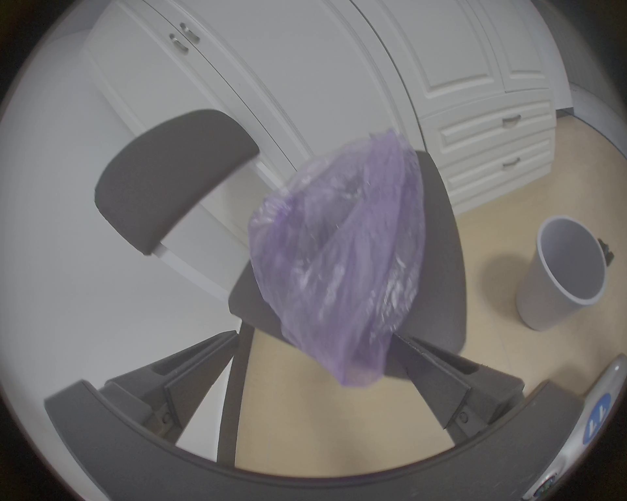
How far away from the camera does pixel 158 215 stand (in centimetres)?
23.4

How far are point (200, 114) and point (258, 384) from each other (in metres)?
0.971

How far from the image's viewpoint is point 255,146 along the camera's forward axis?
40.2 centimetres

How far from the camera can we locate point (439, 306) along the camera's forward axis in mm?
107

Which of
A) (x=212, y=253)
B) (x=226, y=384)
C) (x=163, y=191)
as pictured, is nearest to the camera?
(x=163, y=191)

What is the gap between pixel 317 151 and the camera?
46.1 cm

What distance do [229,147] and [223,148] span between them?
15 mm

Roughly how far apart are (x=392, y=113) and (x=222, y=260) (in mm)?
934

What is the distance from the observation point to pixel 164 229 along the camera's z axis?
0.247 metres

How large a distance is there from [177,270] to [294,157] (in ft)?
1.420

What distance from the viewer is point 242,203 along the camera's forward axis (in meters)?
0.587

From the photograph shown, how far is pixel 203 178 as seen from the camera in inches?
11.95

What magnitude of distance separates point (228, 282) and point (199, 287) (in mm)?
574

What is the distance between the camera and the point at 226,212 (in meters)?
0.619

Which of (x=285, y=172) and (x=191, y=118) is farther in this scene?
(x=285, y=172)

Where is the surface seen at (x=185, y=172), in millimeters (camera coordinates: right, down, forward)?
(-259, -160, 273)

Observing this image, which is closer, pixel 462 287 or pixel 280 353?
pixel 462 287

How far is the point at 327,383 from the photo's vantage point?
0.483m

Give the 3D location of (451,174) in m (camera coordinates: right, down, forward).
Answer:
(0.488, -0.271, 0.460)

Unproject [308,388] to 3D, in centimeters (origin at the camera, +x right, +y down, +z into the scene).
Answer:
(-1.6, 48.8, 50.0)

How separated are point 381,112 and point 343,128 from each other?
11.8 centimetres

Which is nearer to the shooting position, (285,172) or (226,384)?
(285,172)

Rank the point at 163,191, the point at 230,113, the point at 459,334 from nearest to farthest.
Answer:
the point at 459,334, the point at 163,191, the point at 230,113
